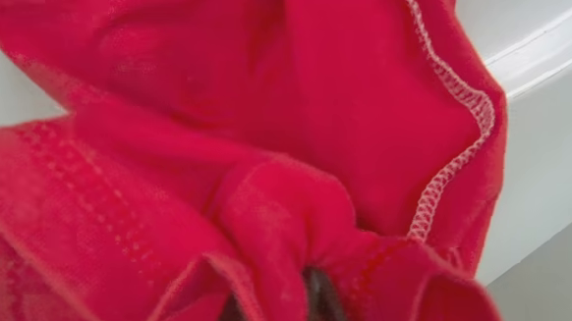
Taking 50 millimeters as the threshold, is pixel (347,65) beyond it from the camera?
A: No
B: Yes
B
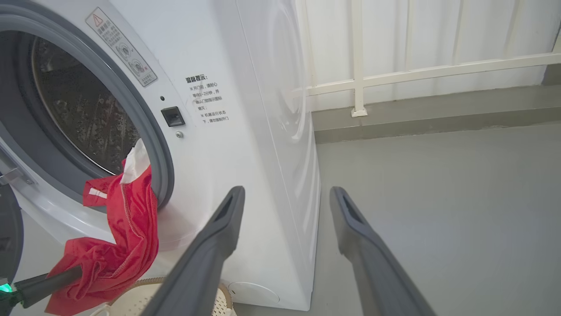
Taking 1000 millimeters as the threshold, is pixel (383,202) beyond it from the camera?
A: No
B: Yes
A
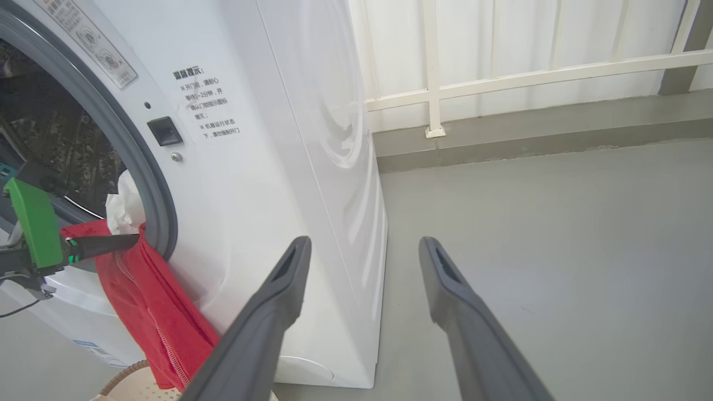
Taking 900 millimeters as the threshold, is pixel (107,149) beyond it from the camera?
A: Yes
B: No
B
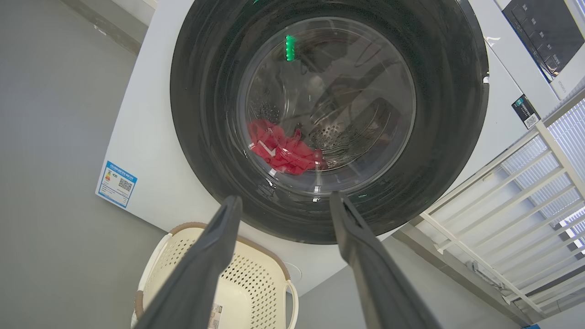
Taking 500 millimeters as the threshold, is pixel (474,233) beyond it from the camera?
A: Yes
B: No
A
